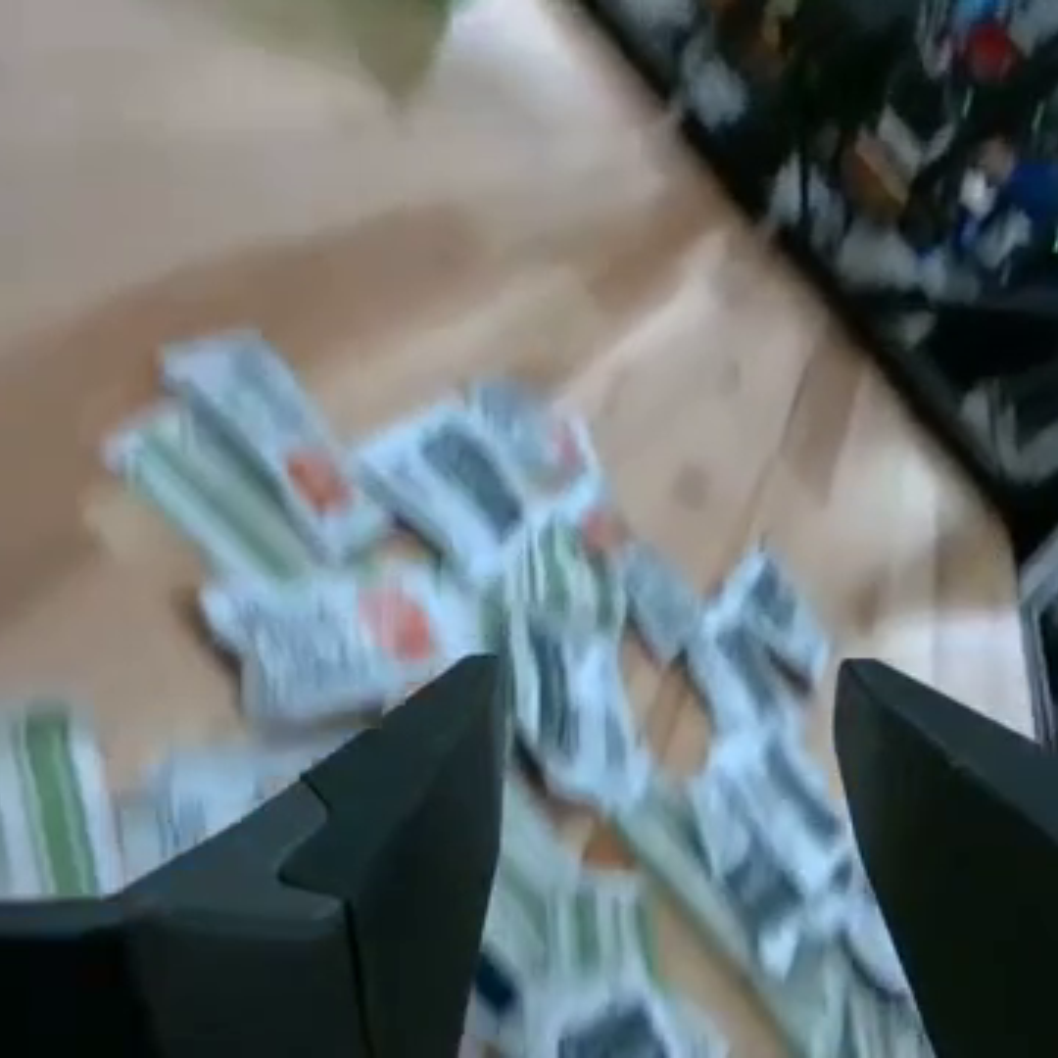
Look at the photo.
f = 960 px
In real life, the white packet at [230, 380] is about 6.6 cm long.
The camera is separated from the white packet at [230, 380] by 22.9 cm.
